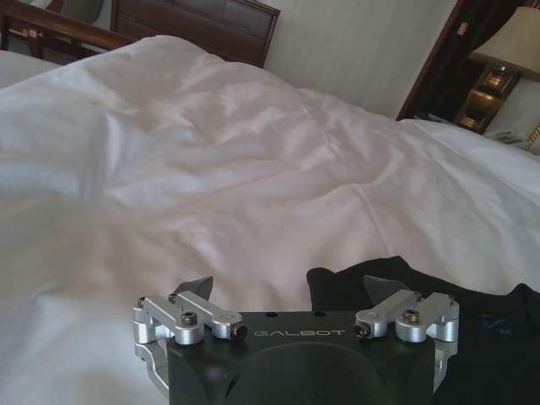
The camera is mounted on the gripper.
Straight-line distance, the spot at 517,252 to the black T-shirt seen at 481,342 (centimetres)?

The distance from the spot at 517,252 to the black T-shirt seen at 481,342 is 30.2 cm.

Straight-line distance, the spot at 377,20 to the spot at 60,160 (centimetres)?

The distance from the spot at 377,20 to the spot at 60,160 is 339.7 cm.

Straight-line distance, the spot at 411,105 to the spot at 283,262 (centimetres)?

The distance from the spot at 411,105 to the spot at 283,262 is 349.4 cm.

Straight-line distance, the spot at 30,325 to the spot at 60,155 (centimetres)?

The distance from the spot at 30,325 to the spot at 60,155 is 16.8 cm.

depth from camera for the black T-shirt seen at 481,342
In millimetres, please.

The range from the camera to the black T-shirt seen at 481,342 is 287 mm.

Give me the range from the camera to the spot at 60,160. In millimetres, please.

In this image, the depth of the spot at 60,160 is roughly 292 mm.

